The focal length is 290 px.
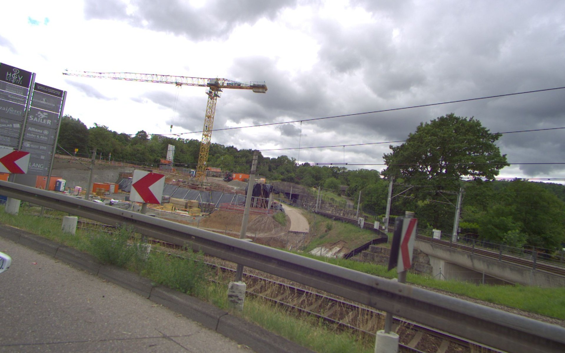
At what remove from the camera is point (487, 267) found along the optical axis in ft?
69.6

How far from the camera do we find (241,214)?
48.1 metres

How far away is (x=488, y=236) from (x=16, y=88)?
57918mm

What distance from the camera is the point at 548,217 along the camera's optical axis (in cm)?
4731

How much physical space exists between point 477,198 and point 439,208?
27.9ft

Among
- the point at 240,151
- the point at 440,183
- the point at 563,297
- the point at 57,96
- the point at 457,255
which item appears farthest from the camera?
the point at 440,183

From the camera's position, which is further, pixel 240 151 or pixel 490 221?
pixel 490 221

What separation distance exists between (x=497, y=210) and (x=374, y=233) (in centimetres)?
2961

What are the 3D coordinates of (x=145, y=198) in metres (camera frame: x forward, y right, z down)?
(4.73, -2.25, 0.22)

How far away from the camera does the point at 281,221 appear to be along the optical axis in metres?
48.5

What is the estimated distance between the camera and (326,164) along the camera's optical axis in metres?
9.32

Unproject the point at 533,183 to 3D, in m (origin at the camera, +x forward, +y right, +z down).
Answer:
(49.64, 42.68, -0.09)

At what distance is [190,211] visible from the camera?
49.8 meters

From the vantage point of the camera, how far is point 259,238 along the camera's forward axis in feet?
143

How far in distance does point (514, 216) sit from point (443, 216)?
36.6ft

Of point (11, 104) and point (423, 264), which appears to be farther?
point (423, 264)

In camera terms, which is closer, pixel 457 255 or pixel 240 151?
pixel 240 151

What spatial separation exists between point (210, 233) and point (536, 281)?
36326 millimetres

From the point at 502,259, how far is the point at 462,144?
919 inches

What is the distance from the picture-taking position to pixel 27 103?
24.2 ft

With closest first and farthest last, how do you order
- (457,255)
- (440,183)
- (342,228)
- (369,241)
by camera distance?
1. (457,255)
2. (369,241)
3. (342,228)
4. (440,183)

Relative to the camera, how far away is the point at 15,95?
7.29 metres

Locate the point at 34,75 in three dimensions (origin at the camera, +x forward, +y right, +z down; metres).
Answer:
(7.48, -6.42, -2.71)
